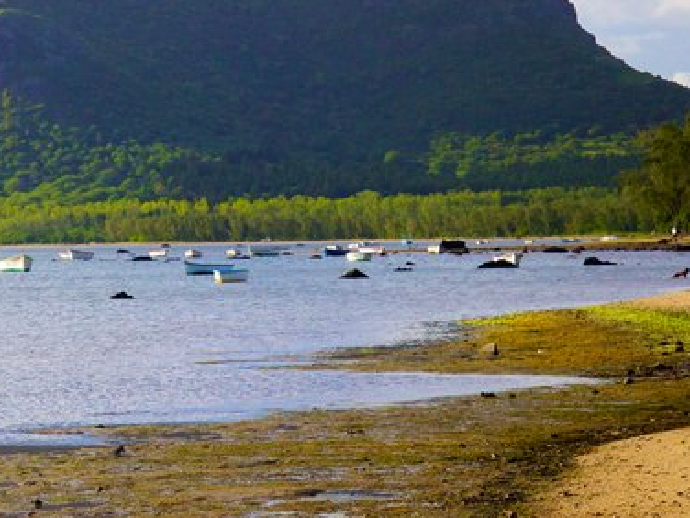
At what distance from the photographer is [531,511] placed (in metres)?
19.3

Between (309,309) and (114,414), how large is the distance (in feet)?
151

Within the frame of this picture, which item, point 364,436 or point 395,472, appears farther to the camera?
point 364,436

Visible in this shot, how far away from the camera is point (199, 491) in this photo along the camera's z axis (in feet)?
70.7

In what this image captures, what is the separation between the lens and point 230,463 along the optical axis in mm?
24340

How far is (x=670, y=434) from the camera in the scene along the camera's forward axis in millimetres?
25279

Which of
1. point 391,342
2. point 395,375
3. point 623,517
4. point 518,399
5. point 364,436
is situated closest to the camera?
point 623,517

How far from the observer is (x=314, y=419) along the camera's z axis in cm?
3022

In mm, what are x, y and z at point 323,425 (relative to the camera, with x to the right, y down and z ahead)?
(-394, 2913, 29174)

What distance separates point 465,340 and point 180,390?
569 inches

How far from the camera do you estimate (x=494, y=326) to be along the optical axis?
5726 cm

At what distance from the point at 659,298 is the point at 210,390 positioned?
28.8 meters

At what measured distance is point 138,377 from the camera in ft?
141

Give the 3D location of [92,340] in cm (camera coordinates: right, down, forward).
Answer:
(-931, 306, 6020)

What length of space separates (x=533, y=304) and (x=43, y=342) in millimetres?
24943

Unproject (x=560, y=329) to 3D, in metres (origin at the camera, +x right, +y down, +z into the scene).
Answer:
(6.50, 2.13, 51.61)

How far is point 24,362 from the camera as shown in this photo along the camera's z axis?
49626 mm

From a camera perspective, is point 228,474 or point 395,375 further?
point 395,375

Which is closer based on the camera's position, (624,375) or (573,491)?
(573,491)

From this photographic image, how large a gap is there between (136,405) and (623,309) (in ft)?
87.1

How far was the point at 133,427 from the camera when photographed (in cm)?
3038

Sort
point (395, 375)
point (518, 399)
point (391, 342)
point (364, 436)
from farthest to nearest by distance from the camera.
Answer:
point (391, 342) → point (395, 375) → point (518, 399) → point (364, 436)

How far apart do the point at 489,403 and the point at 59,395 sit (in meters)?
11.3
